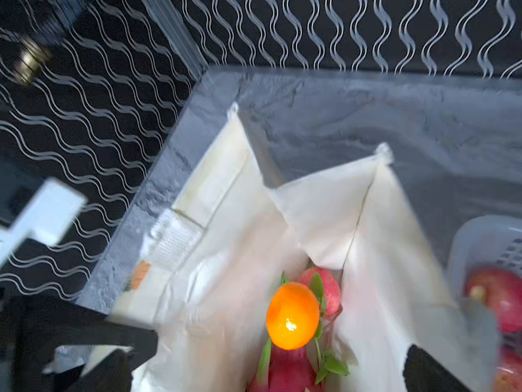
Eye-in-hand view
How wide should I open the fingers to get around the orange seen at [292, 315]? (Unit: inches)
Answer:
That'd be about 2.1 in.
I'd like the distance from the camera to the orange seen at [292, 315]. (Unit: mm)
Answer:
About 281 mm.
